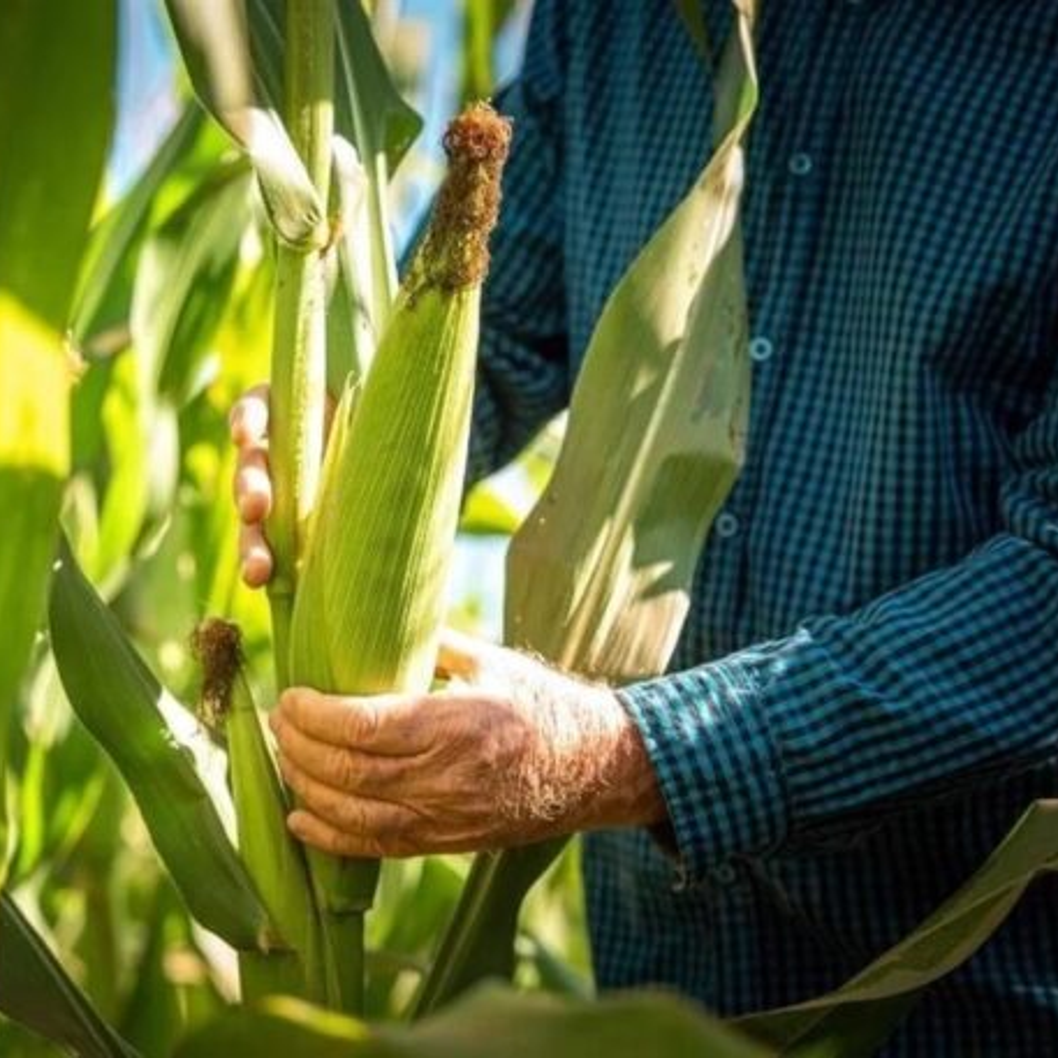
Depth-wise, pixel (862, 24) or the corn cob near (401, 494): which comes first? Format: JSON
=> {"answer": "corn cob near (401, 494)"}
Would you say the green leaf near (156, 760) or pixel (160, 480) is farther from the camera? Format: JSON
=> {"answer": "pixel (160, 480)"}
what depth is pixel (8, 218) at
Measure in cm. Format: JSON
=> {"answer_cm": 108.4}
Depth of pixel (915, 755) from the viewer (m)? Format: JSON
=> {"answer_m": 1.577}
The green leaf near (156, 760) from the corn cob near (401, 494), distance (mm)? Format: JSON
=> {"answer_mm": 171}
